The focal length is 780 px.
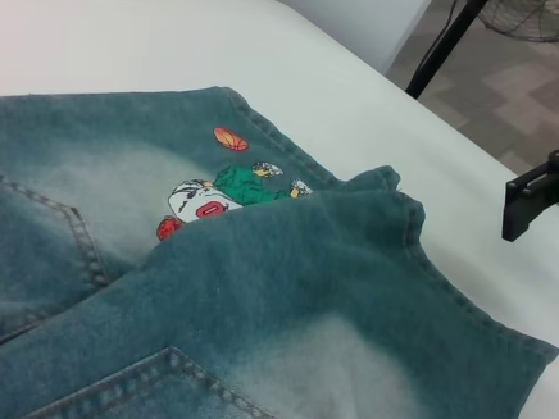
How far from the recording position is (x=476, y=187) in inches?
29.13

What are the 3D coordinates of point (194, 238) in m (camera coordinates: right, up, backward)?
(-0.043, -0.015, -0.393)

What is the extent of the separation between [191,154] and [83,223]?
0.442 feet

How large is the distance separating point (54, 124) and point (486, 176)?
471 millimetres

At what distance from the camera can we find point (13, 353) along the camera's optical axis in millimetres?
303

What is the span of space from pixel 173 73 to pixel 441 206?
24.9cm

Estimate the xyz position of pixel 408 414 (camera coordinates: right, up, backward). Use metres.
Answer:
(0.067, -0.107, -0.408)

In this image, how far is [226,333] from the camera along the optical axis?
14.85 inches

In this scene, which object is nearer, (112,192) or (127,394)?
(127,394)

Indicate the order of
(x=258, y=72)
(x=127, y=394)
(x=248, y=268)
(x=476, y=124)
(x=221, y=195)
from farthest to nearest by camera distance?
(x=476, y=124) > (x=258, y=72) > (x=221, y=195) > (x=248, y=268) > (x=127, y=394)

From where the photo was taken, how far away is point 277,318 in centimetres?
40.9

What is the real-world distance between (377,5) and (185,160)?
506 mm

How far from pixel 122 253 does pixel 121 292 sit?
0.047 meters

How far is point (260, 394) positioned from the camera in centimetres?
36.3

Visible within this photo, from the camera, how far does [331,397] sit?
387 mm

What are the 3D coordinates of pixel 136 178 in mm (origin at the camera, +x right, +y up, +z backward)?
(-82, 18, -454)

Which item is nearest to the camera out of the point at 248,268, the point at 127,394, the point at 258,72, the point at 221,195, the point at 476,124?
the point at 127,394

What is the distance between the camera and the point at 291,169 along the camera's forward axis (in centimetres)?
57.2

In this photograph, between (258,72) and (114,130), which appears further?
(258,72)

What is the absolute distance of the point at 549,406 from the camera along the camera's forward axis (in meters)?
0.490

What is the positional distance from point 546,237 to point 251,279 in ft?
1.365

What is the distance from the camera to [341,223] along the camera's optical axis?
495mm
